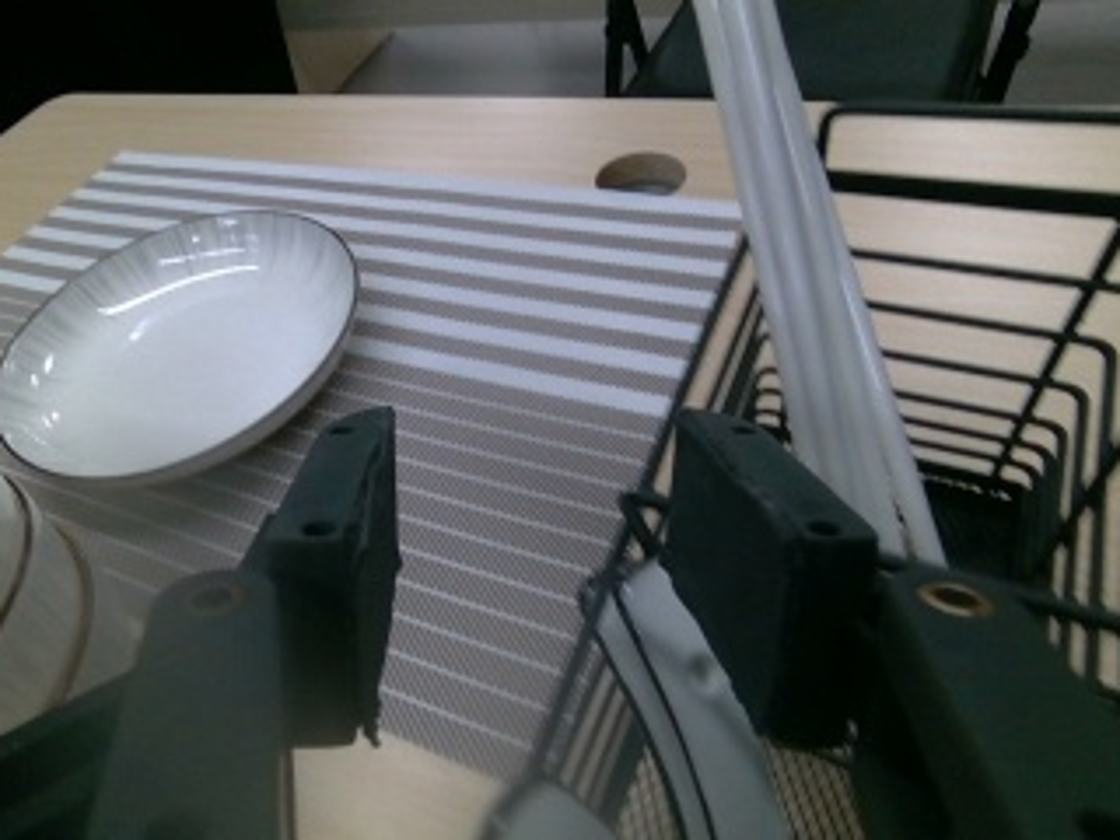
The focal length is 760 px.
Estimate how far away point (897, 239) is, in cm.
35.1
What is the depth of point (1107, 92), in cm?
139.6
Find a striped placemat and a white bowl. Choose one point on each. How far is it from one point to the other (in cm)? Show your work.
Striped placemat: pixel (537, 292), depth ≈ 37.4 cm
White bowl: pixel (176, 351), depth ≈ 38.8 cm
Difference across the image ≈ 18.5 cm
Depth difference = 38.8 − 37.4 = 1.4 cm
Total distance = √(difference across the image² + depth difference²) = √(18.5² + 1.4²) = 18.6 cm
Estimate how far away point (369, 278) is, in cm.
40.9
